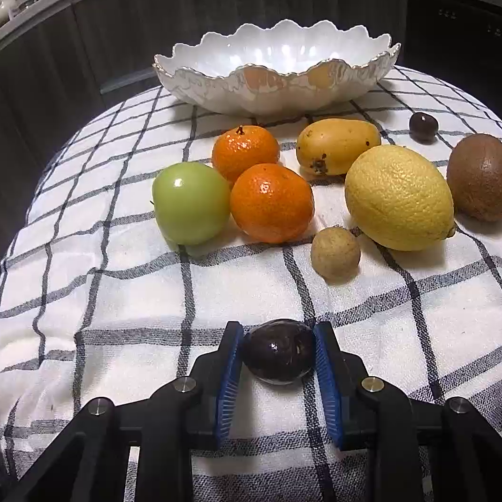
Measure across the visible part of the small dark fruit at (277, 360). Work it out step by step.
Real size ≈ 2.5 cm
Endpoints: (277, 319), (277, 384)
Apparent size = 384 − 319 = 65 px
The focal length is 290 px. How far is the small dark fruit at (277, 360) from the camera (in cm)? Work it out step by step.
Distance = focal length × real size ÷ apparent size = 290 × 2.5 ÷ 65 = 11.2 cm
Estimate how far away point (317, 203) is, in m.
0.188
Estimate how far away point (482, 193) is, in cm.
14.7
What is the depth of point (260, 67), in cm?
18.6
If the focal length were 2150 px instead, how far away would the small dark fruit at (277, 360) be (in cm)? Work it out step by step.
Distance = focal length × real size ÷ apparent size = 2150 × 2.5 ÷ 65 = 82.7 cm
